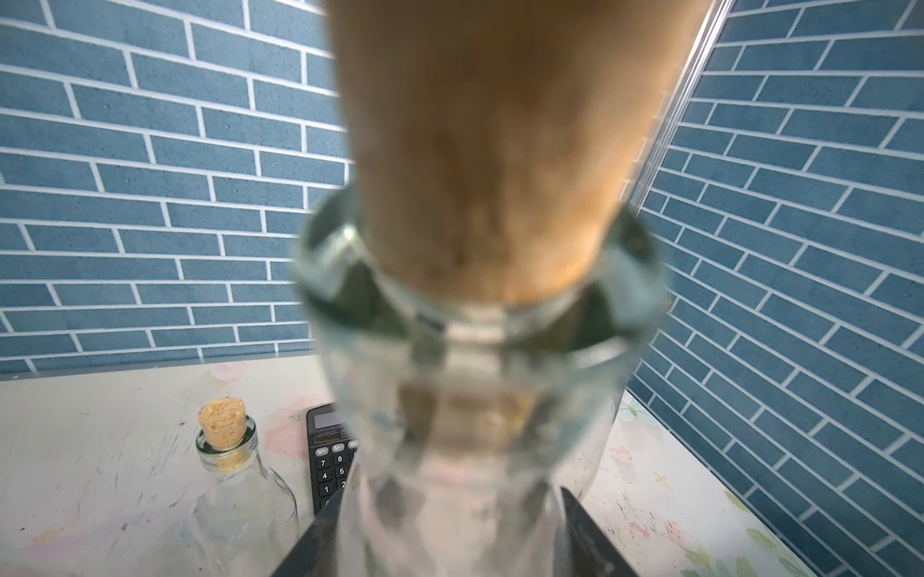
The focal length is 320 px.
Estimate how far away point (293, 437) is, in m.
0.479
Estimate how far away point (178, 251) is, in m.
0.489
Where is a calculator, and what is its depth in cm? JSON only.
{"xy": [332, 447], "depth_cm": 44.7}
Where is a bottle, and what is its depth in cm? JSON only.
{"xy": [245, 515], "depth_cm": 21.1}
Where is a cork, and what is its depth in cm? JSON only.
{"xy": [223, 415], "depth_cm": 18.5}
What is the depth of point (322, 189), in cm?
51.0
